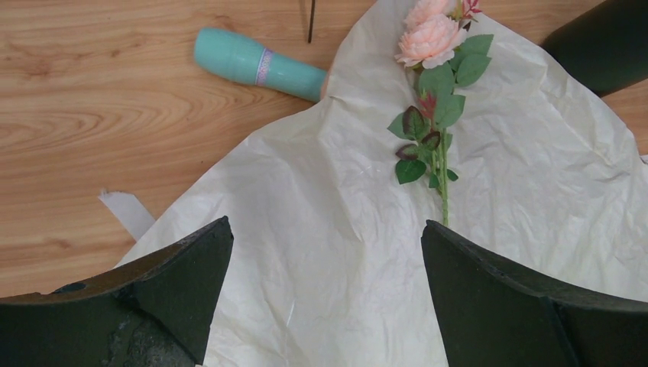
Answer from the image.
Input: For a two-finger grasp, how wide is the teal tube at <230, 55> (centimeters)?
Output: 3.6 centimeters
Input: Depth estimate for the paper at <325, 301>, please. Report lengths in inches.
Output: 12.9 inches
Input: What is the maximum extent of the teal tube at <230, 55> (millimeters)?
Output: 122 millimeters
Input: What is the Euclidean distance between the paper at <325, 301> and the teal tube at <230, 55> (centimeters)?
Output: 25.2 centimeters
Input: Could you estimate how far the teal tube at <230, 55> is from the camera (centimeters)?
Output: 30.5 centimeters
